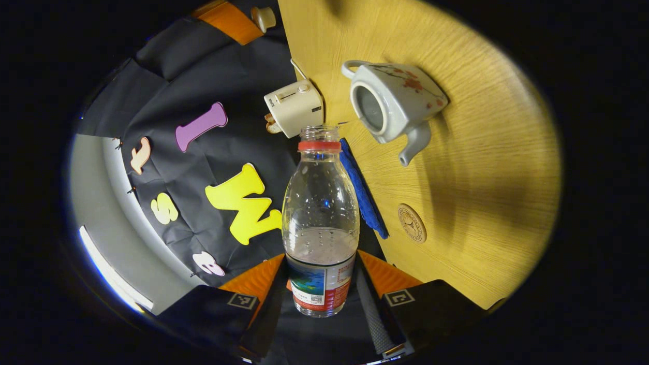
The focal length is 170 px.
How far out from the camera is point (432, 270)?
268mm

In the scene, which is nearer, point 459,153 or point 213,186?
point 459,153

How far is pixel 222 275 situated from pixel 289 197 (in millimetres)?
1080

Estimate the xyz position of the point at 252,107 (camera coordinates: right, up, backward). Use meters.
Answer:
(-0.325, 0.388, -0.627)

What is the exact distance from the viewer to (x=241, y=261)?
2.302 ft

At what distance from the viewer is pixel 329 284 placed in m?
0.10

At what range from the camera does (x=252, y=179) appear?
63.7cm

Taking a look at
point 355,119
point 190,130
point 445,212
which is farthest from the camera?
point 190,130

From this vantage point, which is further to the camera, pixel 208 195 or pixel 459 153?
pixel 208 195

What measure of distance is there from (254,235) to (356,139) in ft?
2.03

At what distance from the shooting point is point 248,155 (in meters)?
0.63

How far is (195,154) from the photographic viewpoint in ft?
2.04

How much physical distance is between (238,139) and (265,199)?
31.7 centimetres

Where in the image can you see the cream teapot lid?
[264, 17]

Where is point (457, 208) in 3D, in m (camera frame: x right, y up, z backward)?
(0.170, -0.036, -0.158)

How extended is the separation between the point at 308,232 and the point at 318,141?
68 millimetres

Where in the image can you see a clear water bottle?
(320,213)

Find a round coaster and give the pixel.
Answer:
(411, 222)

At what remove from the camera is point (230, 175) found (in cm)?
63.7

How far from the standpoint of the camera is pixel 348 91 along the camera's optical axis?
28.4 cm
